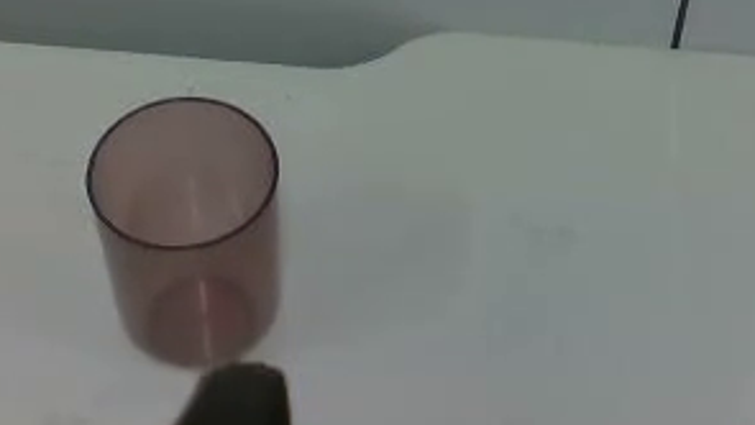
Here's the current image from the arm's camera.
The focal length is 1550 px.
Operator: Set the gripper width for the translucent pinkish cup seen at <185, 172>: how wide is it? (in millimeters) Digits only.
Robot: 62
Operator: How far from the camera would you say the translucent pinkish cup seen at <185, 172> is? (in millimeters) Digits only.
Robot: 606
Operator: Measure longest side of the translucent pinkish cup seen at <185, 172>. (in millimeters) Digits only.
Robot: 107
